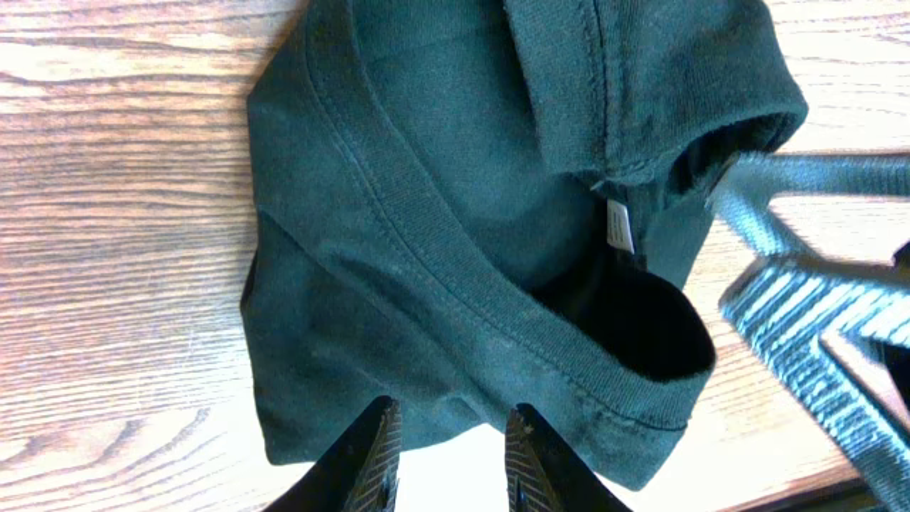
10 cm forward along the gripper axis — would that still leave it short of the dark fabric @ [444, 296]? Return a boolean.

false

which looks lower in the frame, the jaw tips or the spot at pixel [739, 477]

the spot at pixel [739, 477]

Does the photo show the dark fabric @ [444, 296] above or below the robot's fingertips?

above

